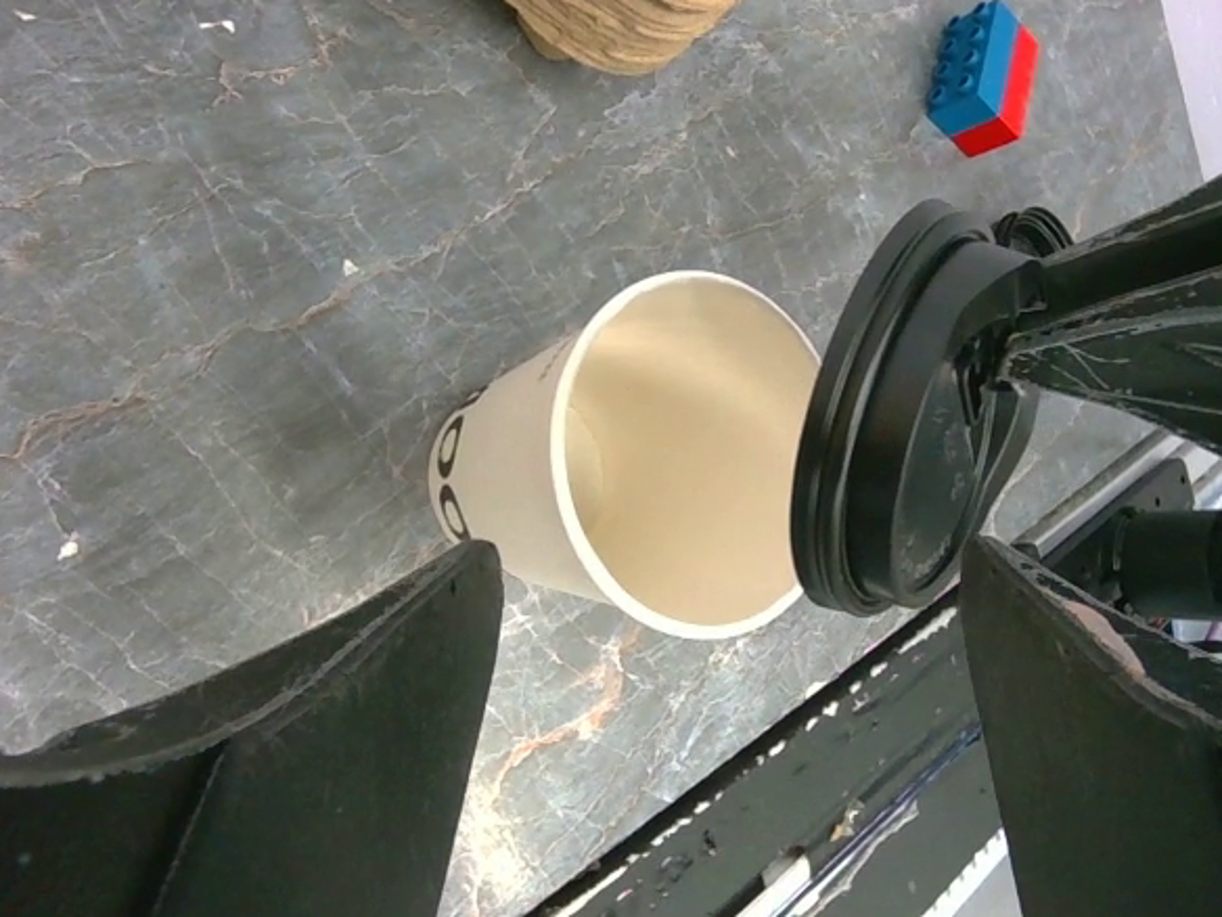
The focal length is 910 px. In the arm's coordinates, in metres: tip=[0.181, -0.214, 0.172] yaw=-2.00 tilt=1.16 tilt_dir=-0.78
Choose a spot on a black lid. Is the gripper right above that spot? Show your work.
Black lid: at (911, 449)
Spot straight below the gripper: (566, 566)
Gap right in the picture: about 0.033 m
Gap up in the picture: about 0.019 m
Picture right, in the arm's axes = (cos(yaw), sin(yaw)) = (cos(-2.00), sin(-2.00)) = (-0.416, -0.909)
Picture up, in the arm's axes = (-sin(yaw), cos(yaw)) = (0.909, -0.416)
Move = gap right * picture right + gap up * picture up = 0.033 * (-0.416, -0.909) + 0.019 * (0.909, -0.416) = (0.004, -0.038) m
Target = tip + move = (0.181, -0.214) + (0.004, -0.038) = (0.185, -0.252) m
Length of the move = sqrt(0.004^2 + (-0.038)^2) = 0.038 m
Lined up (within 0.02 m)? 0.038 >= 0.02, so no
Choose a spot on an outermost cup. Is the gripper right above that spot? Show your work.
Outermost cup: at (609, 463)
Spot straight below the gripper: (566, 566)
Gap right in the picture: about 0.068 m
Gap up in the picture: about 0.037 m
Picture right, in the arm's axes = (cos(yaw), sin(yaw)) = (cos(-2.00), sin(-2.00)) = (-0.416, -0.909)
Picture up, in the arm's axes = (-sin(yaw), cos(yaw)) = (0.909, -0.416)
Move = gap right * picture right + gap up * picture up = 0.068 * (-0.416, -0.909) + 0.037 * (0.909, -0.416) = (0.005, -0.077) m
Target = tip + move = (0.181, -0.214) + (0.005, -0.077) = (0.186, -0.291) m
Length of the move = sqrt(0.005^2 + (-0.077)^2) = 0.077 m
Lined up (within 0.02 m)? 0.077 >= 0.02, so no
